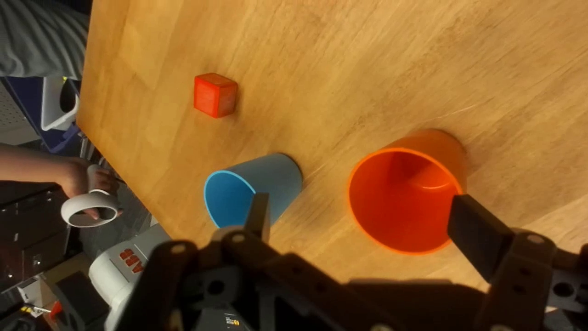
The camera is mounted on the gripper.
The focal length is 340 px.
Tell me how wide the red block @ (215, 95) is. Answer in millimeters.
Maybe 47 millimeters.
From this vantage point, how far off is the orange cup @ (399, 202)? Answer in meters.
Estimated at 0.276 meters.
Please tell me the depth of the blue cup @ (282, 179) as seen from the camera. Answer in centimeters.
Estimated at 33.1 centimeters.
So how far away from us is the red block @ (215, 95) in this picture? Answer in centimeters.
I'd estimate 35.3 centimeters.
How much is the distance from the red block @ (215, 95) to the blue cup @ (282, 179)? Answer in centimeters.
The distance is about 11.5 centimeters.
